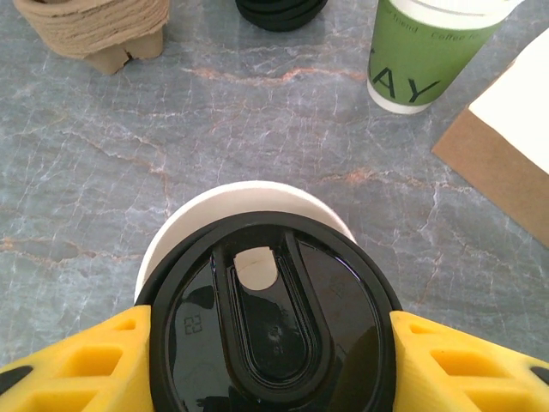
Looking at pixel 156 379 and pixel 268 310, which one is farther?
pixel 268 310

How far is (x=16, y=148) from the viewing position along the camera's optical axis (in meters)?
0.280

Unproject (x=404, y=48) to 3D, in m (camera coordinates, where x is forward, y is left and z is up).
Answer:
(0.217, -0.082, 0.101)

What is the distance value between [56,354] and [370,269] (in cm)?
8.4

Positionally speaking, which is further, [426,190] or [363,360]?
[426,190]

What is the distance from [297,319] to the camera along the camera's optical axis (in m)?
0.098

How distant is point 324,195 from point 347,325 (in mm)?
169

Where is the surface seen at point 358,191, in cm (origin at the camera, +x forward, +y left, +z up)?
(25.8, -6.2, 0.9)

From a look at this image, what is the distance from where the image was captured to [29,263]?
0.245 metres

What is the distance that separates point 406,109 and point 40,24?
280 mm

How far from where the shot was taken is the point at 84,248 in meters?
0.248

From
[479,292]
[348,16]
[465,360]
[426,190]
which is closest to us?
[465,360]

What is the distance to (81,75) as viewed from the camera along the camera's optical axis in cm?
30.7

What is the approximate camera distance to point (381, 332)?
92 mm

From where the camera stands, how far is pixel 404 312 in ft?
0.287

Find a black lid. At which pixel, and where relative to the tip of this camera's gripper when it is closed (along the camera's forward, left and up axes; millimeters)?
[335,300], offset (6, -17, 6)

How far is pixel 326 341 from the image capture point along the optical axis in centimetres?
9.0

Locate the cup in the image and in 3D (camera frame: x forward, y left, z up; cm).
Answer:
(223, 199), at (14.1, 2.3, 0.2)

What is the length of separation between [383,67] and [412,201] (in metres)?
0.102
